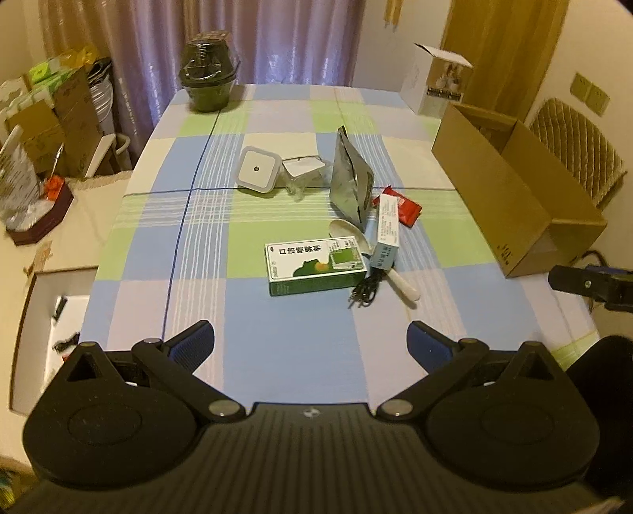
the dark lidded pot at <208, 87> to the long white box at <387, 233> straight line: 49.8cm
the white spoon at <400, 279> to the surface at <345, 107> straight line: 51.6cm
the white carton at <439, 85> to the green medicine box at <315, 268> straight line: 63.1cm
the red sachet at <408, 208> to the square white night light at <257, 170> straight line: 24.0cm
